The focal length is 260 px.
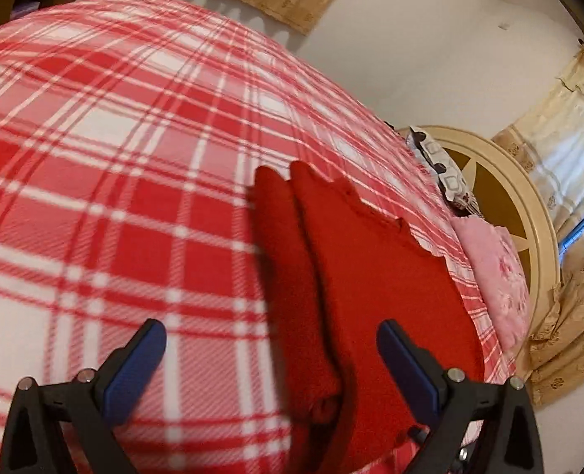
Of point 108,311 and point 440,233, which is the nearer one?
point 108,311

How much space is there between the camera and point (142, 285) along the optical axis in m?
0.10

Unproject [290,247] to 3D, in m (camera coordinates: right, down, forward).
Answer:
(-0.001, 0.006, 0.137)

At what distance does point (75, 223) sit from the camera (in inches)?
3.43

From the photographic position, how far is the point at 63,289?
7.0cm

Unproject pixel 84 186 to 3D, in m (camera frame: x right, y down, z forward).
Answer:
(-0.108, -0.028, 0.098)

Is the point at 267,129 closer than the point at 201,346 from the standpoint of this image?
No

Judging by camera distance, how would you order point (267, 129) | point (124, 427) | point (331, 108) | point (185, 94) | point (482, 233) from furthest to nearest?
point (482, 233) → point (331, 108) → point (267, 129) → point (185, 94) → point (124, 427)

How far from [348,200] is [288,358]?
0.18 metres

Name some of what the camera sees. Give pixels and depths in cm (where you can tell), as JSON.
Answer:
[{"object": "folded red knit garment", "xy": [360, 290]}, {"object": "pink floral pillow", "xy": [497, 281]}, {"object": "cream round headboard", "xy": [525, 224]}, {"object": "patterned cushion", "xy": [440, 168], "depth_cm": 99.5}]

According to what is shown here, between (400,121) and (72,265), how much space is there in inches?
79.90

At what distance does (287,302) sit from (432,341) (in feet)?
0.66

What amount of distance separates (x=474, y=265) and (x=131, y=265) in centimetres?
89.5

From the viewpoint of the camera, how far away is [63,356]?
0.06 metres

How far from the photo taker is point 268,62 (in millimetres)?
458

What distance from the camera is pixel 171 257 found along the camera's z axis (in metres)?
0.12

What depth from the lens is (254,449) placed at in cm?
8.5

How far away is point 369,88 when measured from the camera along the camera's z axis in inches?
67.46
